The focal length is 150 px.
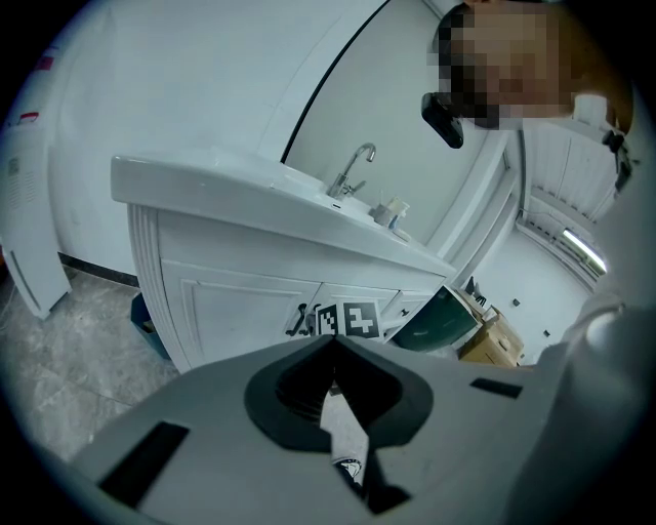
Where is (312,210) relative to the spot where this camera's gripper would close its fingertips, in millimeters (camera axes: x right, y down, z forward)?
(-31, -114, 71)

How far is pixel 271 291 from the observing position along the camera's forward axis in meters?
0.28

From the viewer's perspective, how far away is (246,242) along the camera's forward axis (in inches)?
7.92

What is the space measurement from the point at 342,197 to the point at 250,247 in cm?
56.4

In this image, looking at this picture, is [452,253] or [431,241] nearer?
[431,241]

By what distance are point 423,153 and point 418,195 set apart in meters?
0.32

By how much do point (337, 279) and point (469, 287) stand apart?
294.0 centimetres

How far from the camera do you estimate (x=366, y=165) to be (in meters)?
0.81

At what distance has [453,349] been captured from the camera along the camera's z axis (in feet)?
4.93

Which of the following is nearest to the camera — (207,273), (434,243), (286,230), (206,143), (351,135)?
(286,230)

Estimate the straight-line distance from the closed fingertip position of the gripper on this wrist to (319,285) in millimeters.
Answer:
209

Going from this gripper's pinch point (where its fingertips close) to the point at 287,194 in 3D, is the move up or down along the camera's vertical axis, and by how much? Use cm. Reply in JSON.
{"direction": "up", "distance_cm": 12.8}

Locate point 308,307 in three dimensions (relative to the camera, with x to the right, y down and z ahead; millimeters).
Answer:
(-53, 108, 347)

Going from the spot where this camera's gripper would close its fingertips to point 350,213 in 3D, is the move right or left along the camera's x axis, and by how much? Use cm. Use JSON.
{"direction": "right", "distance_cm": 7.8}

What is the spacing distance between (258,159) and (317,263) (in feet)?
1.64

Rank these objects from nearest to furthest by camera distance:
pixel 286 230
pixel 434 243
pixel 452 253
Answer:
pixel 286 230 < pixel 434 243 < pixel 452 253

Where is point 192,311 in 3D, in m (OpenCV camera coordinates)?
(-0.267, 0.098, 0.231)

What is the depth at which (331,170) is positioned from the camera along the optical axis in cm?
76.2

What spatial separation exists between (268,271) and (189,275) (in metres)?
0.13

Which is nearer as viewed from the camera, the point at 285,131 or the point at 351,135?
the point at 285,131

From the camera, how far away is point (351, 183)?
2.756 ft

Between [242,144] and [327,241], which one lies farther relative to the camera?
[242,144]

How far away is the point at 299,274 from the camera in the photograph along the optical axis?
0.28 m

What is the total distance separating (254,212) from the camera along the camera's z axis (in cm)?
15.4

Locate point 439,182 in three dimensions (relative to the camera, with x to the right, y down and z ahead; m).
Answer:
(0.918, -0.668, 1.071)

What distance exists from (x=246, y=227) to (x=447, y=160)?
1542 millimetres

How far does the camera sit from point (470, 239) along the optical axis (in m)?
1.82
